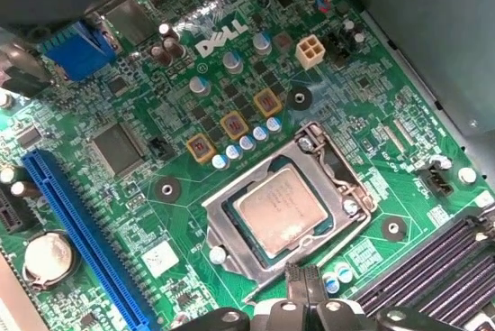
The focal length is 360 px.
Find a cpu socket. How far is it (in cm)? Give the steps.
Position in the image: (281, 210)
Opposite edges: (225, 249), (347, 164)
Span in pixels = √((347 - 225)² + (249 - 164)²) = 149 px
Physical span ≈ 6.8 cm
Depth = focal length · physical span / span in pixels = 360 · 6.8 / 149 = 16.4 cm
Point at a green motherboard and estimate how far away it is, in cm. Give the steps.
Position in the image: (363, 100)
Opposite edges: (113, 246), (384, 44)
Span in pixels = √((384 - 113)² + (246 - 44)²) = 338 px
Physical span ≈ 15.9 cm
Depth = focal length · physical span / span in pixels = 360 · 15.9 / 338 = 16.9 cm
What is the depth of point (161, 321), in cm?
15.6
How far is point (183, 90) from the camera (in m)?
0.170
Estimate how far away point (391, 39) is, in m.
0.183
